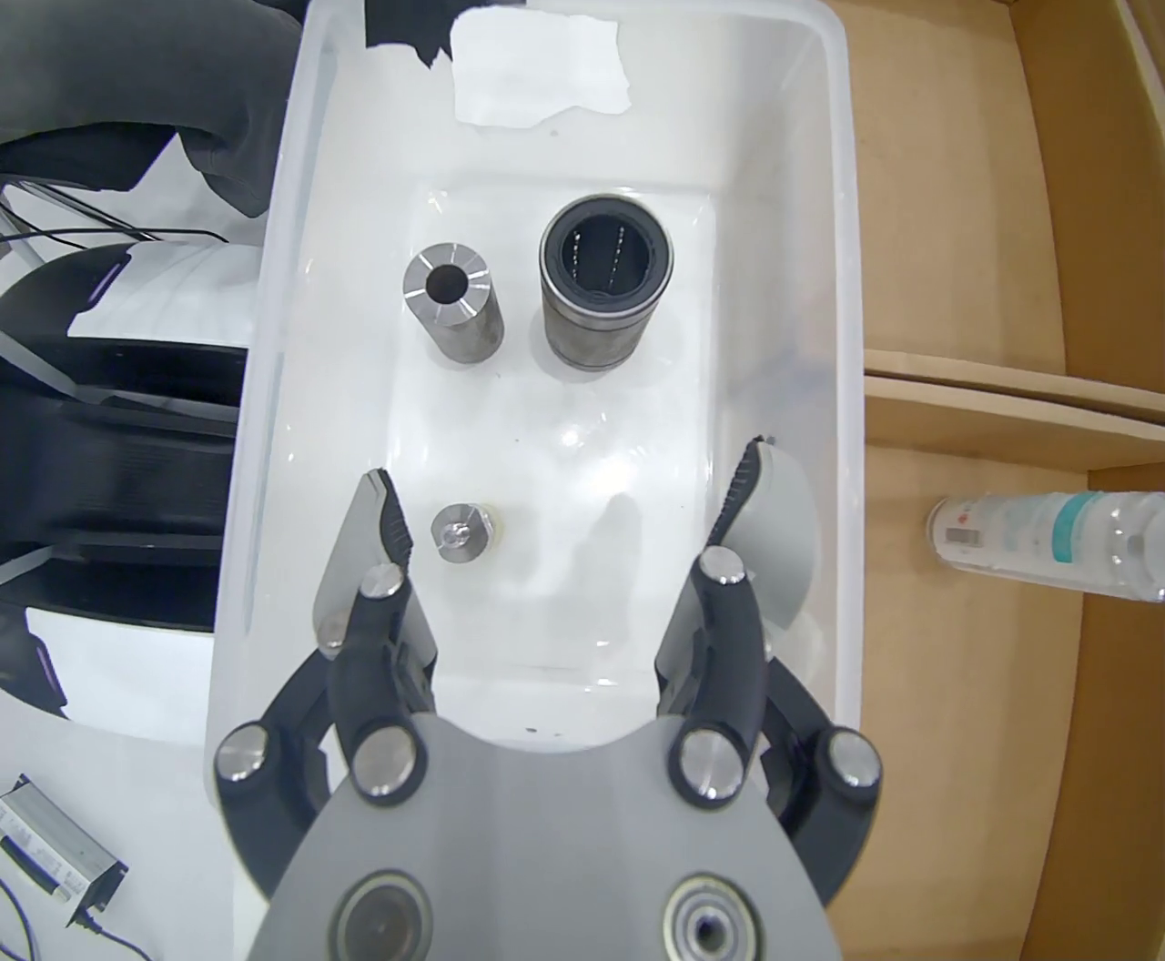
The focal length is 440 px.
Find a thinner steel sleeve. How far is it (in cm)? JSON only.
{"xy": [455, 310], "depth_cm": 18.3}
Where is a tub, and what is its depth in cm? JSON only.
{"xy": [847, 273], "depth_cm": 13.8}
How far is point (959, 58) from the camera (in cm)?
24.6
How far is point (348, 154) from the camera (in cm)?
17.9
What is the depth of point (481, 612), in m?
0.222
